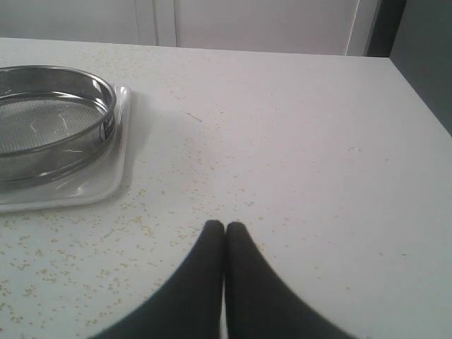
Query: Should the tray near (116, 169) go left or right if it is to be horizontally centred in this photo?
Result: right
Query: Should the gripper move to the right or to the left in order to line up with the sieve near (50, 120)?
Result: left
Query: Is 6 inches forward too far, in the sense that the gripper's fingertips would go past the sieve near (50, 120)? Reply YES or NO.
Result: NO
